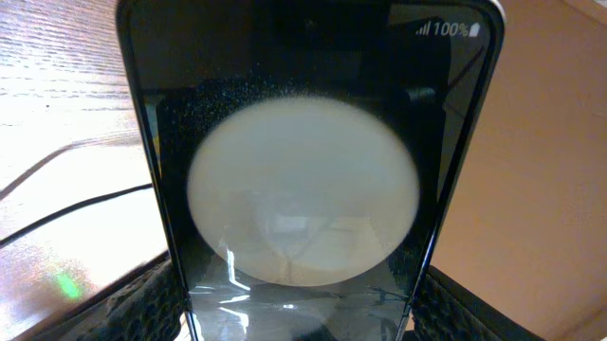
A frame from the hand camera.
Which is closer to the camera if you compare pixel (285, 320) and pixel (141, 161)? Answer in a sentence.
I'd say pixel (285, 320).
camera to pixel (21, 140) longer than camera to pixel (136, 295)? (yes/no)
Yes.
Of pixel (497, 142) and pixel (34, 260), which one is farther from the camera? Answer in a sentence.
That would be pixel (497, 142).
